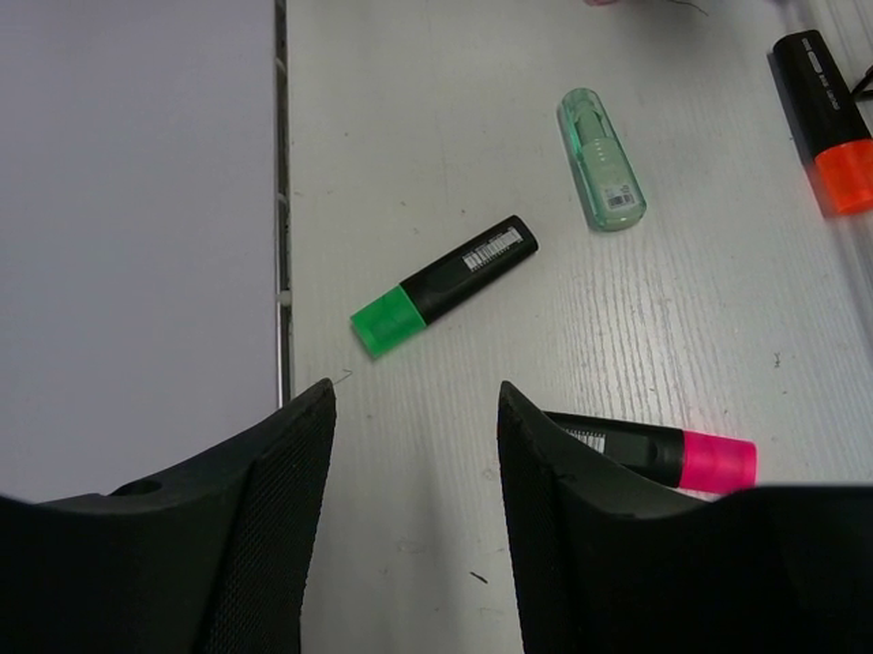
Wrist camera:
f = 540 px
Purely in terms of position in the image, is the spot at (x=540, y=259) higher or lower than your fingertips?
higher

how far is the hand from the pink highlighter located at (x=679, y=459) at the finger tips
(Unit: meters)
0.153 m

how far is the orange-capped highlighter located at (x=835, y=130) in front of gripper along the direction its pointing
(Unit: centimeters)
17.1 cm

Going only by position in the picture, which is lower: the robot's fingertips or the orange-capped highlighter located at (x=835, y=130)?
the robot's fingertips

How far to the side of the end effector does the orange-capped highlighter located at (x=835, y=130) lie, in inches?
8.2 in right

